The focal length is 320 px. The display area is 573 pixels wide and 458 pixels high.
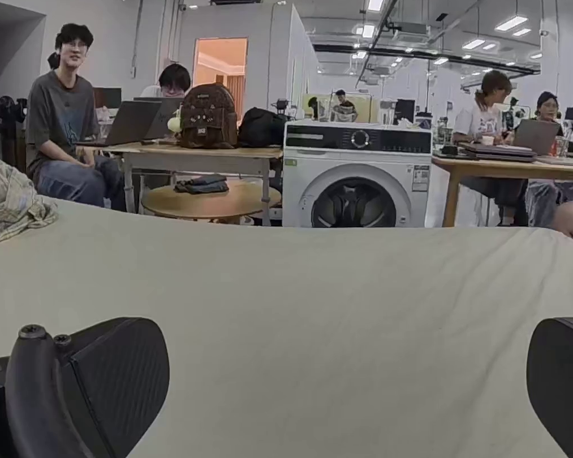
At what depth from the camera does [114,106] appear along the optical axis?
15.899ft

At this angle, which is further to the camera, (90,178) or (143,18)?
(143,18)

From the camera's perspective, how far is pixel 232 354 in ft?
1.329

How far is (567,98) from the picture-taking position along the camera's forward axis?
3.951 meters

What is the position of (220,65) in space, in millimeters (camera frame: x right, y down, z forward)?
(-1392, -3094, 5682)

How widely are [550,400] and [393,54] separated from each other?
26.092 feet

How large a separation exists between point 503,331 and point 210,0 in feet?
22.924

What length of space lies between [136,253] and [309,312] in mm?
424

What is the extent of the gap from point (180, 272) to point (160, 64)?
594.6 cm

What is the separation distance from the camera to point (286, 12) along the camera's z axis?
519.0 cm

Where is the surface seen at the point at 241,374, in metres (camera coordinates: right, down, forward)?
(-0.059, 0.177, 0.371)

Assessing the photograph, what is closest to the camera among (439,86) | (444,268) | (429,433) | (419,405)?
(429,433)

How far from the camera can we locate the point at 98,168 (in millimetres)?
1490

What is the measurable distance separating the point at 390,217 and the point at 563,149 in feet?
3.965

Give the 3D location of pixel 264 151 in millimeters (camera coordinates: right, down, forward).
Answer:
(-91, -302, 1243)

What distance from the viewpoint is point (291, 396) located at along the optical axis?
33.8 cm

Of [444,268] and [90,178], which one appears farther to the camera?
[90,178]

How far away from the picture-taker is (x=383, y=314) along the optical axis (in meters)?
0.485

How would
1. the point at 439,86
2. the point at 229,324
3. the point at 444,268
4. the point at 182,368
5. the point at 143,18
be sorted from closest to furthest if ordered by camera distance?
the point at 182,368 → the point at 229,324 → the point at 444,268 → the point at 143,18 → the point at 439,86

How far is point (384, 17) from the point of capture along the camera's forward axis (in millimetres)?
5841

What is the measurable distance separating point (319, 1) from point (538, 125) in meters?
6.737

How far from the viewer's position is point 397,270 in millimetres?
628

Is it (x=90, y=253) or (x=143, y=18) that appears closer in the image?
(x=90, y=253)
